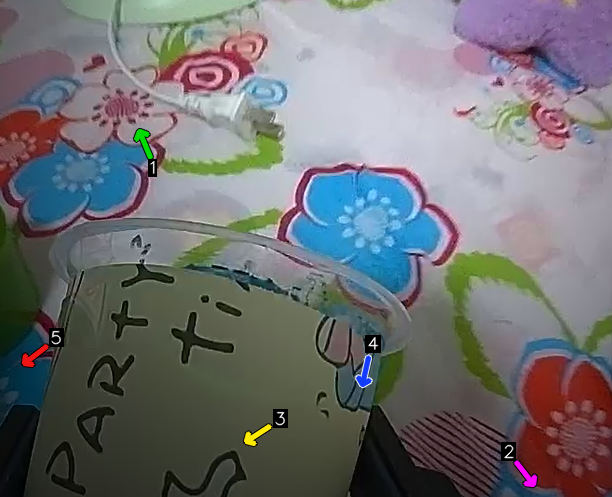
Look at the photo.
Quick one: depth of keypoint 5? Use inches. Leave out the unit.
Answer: 7.9
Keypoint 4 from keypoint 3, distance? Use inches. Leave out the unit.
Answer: 1.0
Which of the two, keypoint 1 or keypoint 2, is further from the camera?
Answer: keypoint 1
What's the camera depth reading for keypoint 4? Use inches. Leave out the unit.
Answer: 3.8
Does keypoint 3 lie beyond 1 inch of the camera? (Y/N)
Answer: Y
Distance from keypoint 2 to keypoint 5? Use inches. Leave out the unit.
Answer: 7.8
